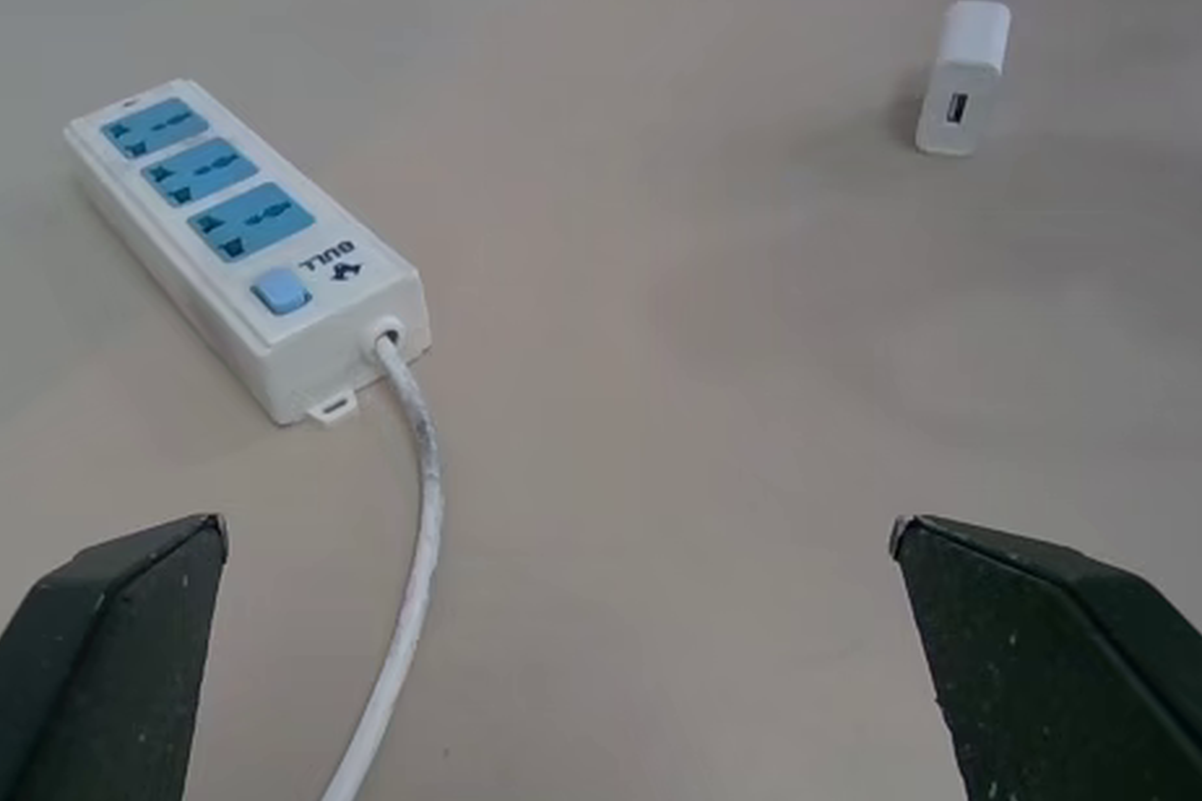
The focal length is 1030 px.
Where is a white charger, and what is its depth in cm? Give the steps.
Position in the image: (969, 63)
Opposite edges: (945, 154), (986, 1)
Span in the image = √((986 − 945)² + (154 − 1)²) = 158 px
Actual span ≈ 5.8 cm
Distance = focal length × actual span ÷ span in the image = 1030 × 5.8 ÷ 158 = 37.8 cm
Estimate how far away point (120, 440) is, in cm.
31.0
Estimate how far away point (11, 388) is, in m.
0.329
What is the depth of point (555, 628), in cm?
25.5
